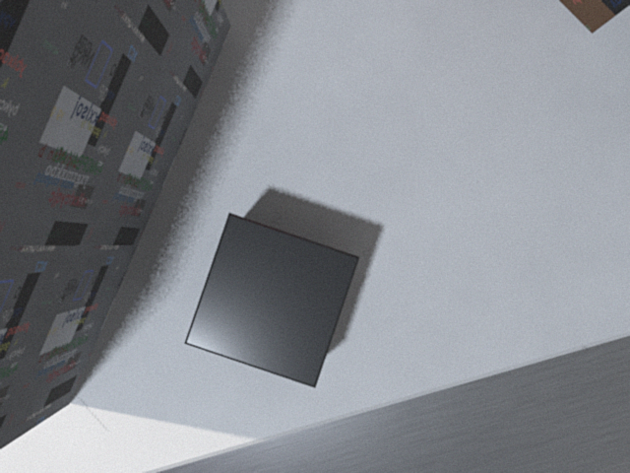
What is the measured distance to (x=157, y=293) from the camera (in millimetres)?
270

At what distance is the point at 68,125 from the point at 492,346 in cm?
18.0

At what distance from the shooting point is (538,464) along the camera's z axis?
0.91m

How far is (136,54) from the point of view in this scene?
0.18 meters

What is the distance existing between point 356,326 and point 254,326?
0.06 m

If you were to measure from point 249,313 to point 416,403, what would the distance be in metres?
0.73

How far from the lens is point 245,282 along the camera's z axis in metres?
0.23

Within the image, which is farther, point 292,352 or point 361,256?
point 361,256

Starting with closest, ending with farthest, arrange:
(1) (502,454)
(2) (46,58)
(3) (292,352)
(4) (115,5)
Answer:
(2) (46,58)
(4) (115,5)
(3) (292,352)
(1) (502,454)

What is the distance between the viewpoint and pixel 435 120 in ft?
0.89

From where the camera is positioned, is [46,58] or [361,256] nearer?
[46,58]

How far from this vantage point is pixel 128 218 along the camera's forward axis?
241mm

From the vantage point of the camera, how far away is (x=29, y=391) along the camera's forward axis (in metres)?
0.21

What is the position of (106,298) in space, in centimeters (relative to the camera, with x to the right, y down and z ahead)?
(-7.7, 2.3, 25.7)

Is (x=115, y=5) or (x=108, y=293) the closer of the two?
(x=115, y=5)

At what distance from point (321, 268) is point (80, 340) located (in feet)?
0.30

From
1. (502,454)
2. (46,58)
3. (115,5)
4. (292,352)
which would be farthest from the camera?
(502,454)

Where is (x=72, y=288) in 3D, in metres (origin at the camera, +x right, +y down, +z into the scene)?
(-0.074, 0.016, 0.212)

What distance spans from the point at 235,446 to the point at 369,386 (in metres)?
0.06

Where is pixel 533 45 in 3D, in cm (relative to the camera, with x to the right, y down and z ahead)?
(8.5, -7.4, 27.1)

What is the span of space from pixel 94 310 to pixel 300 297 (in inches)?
3.07

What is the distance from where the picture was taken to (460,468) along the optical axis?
90.7 centimetres

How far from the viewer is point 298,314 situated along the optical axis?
8.86 inches
